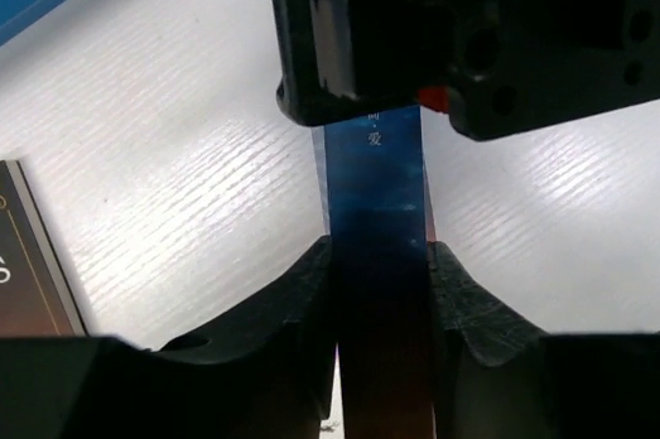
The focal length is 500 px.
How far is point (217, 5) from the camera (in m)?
0.245
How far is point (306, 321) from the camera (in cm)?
8.9
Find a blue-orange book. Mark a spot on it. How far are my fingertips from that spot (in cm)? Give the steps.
Where the fingertips would meet: pixel (381, 251), depth ≈ 14.9 cm
Blue-orange book: pixel (379, 323), depth ≈ 12.2 cm
Ahead = object depth - fingertip depth = 12.2 - 14.9 = -2.7 cm
Right of the fingertips ≈ 0.0 cm
Down from the fingertips ≈ 1.5 cm
Total distance = √(ahead² + right² + down²) = √((-2.7)² + 0.0² + 1.5²) = 3.1 cm
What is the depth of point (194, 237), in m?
0.256
